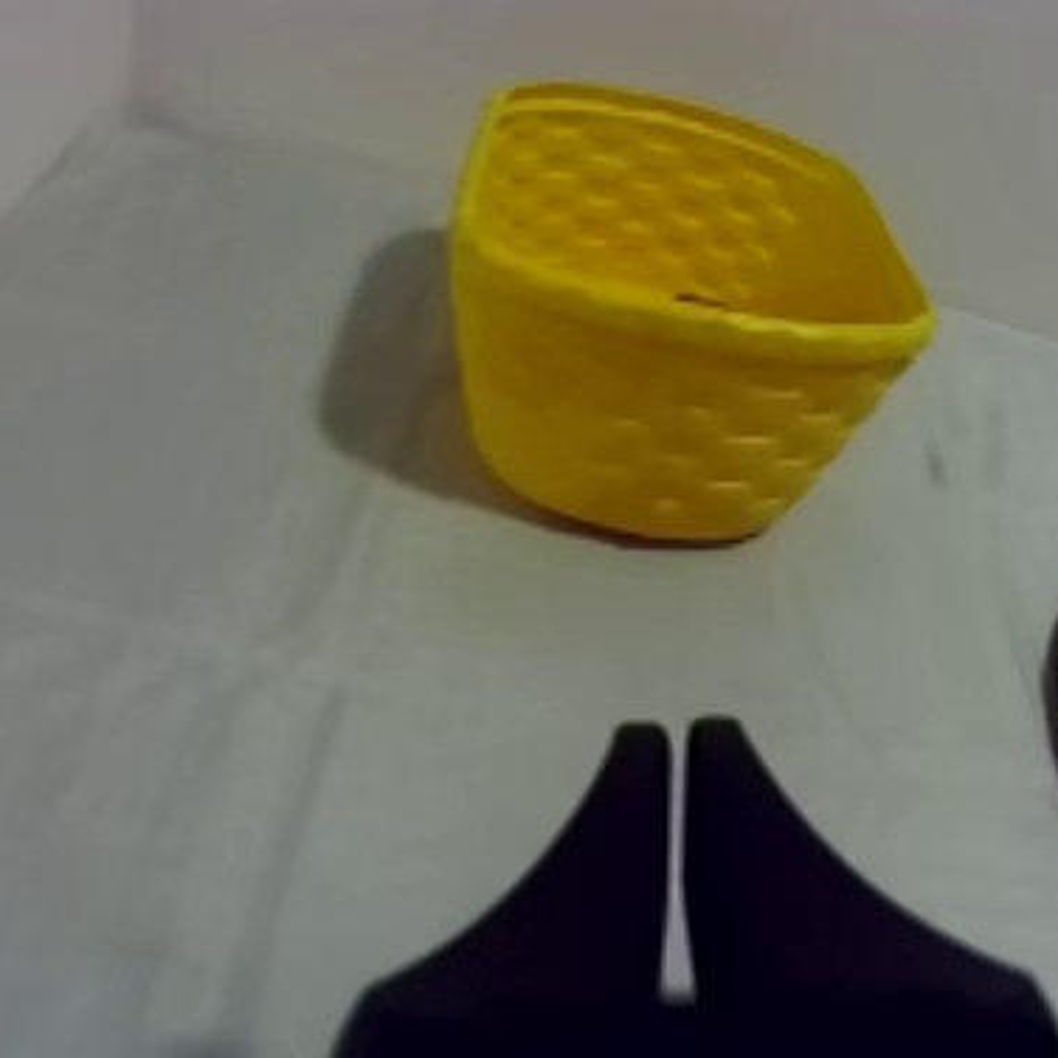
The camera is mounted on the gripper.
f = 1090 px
Prompt: Do you know how wide the yellow basket is?
Response: About 16.8 centimeters.

Prompt: Along the viewing direction, how far away is the yellow basket?
Response: Approximately 36.0 centimeters.

